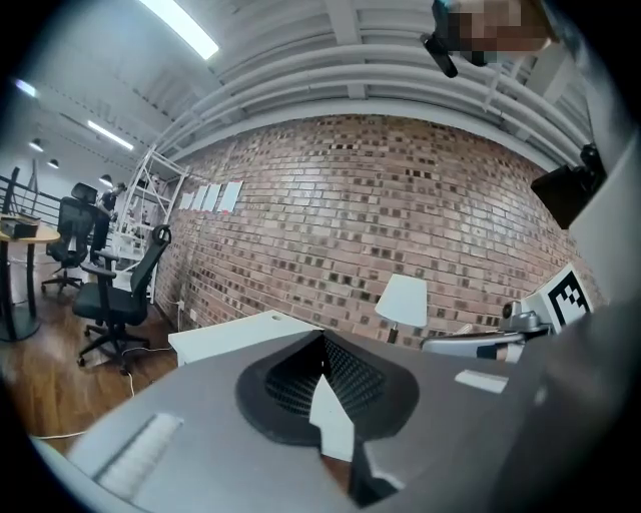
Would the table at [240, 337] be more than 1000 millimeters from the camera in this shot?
nope
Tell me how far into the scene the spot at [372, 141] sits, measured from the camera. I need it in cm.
88.5
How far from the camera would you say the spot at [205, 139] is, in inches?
66.1
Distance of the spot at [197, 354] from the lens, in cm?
30.1
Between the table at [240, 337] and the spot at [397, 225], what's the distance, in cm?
89.1
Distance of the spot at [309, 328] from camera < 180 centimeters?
yep
